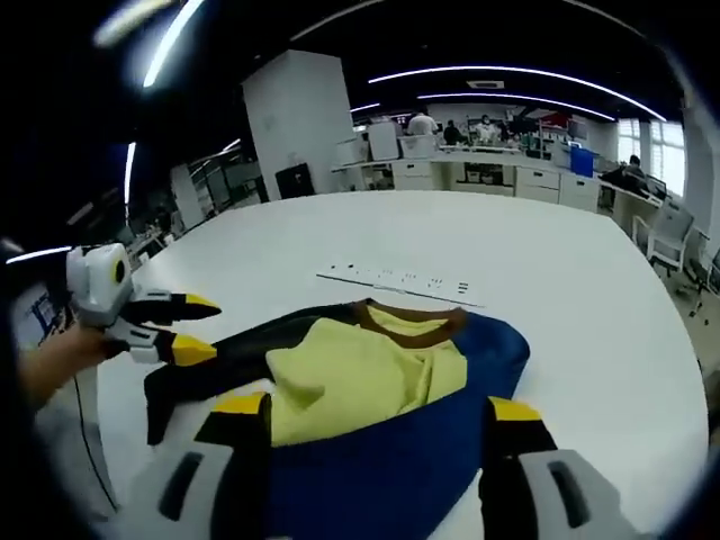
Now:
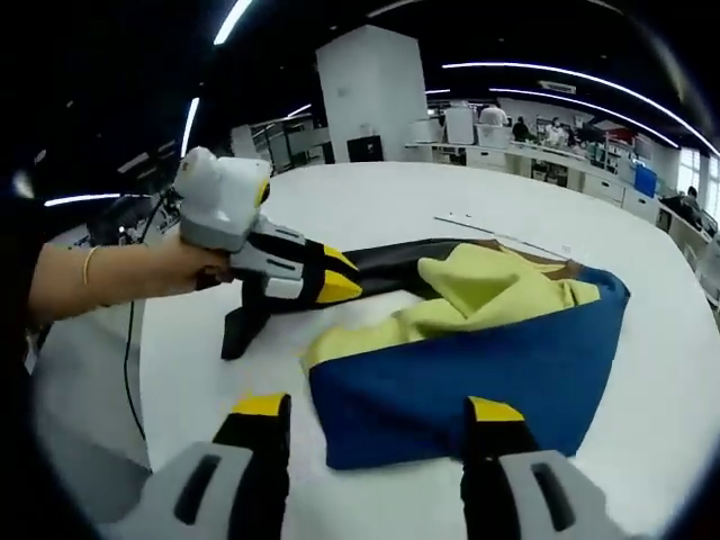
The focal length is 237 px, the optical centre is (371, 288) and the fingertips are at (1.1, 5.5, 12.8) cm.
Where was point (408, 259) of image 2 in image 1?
[263, 347]
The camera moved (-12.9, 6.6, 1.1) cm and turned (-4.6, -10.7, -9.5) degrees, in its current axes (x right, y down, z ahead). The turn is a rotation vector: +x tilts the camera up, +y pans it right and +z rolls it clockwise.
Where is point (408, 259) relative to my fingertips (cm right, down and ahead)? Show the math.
In image 1: (263, 347)
Lens distortion: too large to triangulate
Depth ≈ 28.7 cm
Right of the camera = (x − centre x) × depth / focal length = (408 − 371) × 28.7 / 237 = 4.5 cm
Down from the camera = (y − centre y) × depth / focal length = (259 − 288) × 28.7 / 237 = -3.5 cm
From the fingertips = (right, down, depth) − fingertips = (4.5, -3.5, 28.7) − (1.1, 5.5, 12.8) = (3.4, -9.0, 15.9) cm
Between the fingers? no
